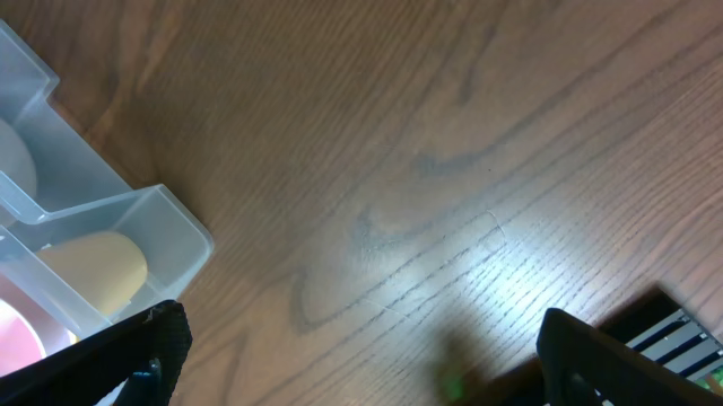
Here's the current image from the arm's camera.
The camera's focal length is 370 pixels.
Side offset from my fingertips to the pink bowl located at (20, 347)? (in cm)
19.1cm to the left
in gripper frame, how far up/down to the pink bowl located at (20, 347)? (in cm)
8.9cm down
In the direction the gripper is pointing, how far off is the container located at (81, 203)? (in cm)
19.5cm
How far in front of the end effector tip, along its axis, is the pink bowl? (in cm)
7.9cm
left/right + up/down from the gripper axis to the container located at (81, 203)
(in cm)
22.7cm to the left / 5.3cm down
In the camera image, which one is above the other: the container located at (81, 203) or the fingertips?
the container located at (81, 203)
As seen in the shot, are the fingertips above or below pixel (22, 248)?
below
